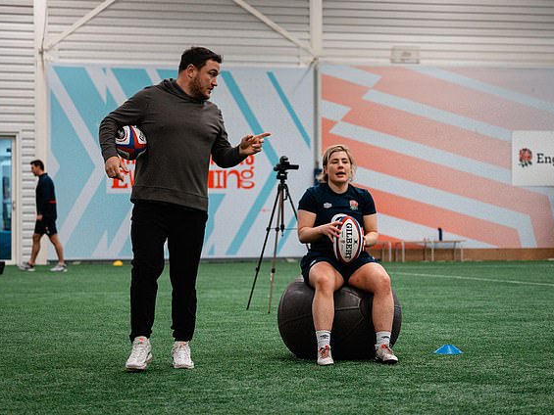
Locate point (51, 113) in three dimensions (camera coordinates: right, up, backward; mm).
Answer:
(-4643, 1948, -19216)

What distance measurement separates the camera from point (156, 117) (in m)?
5.15

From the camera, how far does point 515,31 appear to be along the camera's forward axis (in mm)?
21159

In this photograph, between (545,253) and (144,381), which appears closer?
(144,381)

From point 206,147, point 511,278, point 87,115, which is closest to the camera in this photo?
point 206,147

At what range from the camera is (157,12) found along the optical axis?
1970cm

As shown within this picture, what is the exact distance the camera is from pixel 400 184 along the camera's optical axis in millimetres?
20345

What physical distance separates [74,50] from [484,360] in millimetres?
15607

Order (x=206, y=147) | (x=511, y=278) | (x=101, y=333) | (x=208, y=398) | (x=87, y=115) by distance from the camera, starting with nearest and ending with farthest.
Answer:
(x=208, y=398) → (x=206, y=147) → (x=101, y=333) → (x=511, y=278) → (x=87, y=115)

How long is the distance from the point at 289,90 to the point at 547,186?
6.18 m

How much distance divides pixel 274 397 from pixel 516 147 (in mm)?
17508

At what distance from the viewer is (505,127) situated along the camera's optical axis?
20.8 m

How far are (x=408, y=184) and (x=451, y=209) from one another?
1150 millimetres

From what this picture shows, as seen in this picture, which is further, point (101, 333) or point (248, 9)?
point (248, 9)

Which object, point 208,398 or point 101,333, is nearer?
point 208,398

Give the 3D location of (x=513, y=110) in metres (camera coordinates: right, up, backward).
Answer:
(5.28, 2.18, -20.86)

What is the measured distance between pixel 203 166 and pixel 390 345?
1.52 meters

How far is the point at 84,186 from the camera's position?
63.3ft

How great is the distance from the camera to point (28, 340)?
21.8ft

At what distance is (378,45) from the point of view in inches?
808

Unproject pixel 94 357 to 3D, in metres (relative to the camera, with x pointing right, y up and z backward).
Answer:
(-1.11, -0.92, -5.68)

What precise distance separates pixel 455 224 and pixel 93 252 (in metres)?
7.86

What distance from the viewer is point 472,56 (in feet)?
68.6
